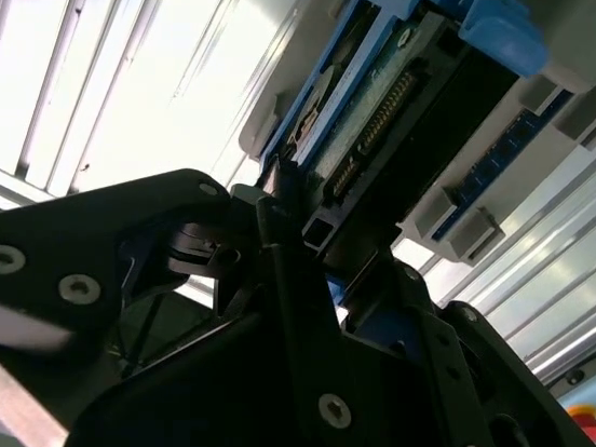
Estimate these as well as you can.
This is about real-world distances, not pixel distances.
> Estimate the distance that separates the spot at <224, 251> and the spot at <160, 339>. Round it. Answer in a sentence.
They're about 146 cm apart.
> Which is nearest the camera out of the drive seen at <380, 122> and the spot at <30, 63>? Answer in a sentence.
The drive seen at <380, 122> is closer to the camera.
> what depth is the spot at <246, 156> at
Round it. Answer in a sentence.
That's 32 cm.
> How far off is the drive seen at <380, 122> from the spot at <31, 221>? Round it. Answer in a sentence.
It's about 8 cm.
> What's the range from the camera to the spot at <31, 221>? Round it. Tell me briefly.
Estimated at 7 cm.
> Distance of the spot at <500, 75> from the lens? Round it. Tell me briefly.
10 cm.
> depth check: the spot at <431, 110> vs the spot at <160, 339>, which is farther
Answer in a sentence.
The spot at <160, 339> is farther.
